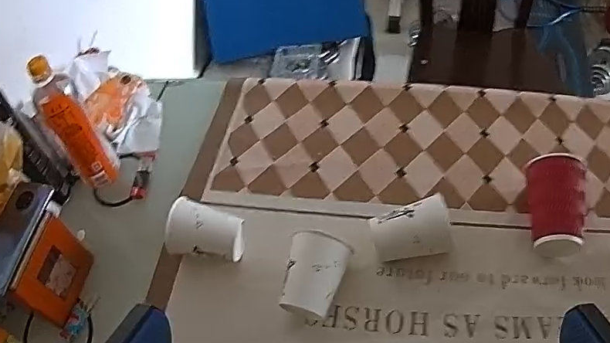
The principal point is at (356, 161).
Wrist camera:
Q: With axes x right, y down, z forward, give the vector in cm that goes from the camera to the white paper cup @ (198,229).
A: (-20.1, 7.3, 55.3)
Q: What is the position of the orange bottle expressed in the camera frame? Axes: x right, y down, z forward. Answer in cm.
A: (-39.4, -2.5, 60.8)
